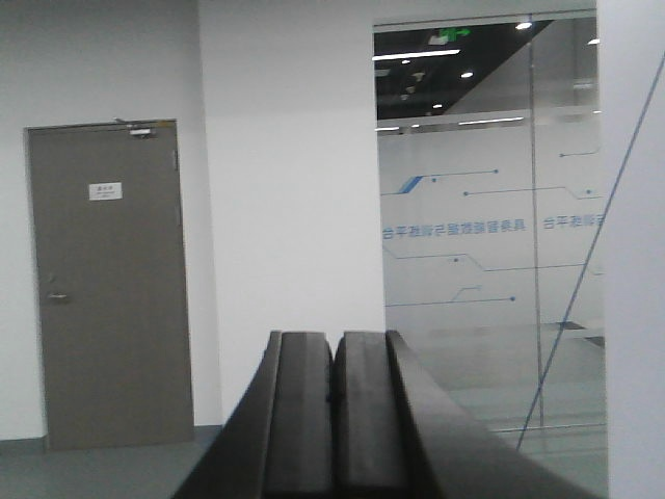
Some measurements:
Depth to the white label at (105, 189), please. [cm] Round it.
350

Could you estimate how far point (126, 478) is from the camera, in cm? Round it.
310

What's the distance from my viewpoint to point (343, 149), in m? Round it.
3.22

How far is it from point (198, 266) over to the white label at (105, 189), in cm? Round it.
82

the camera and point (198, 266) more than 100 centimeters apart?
yes

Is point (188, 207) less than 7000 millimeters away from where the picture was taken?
yes

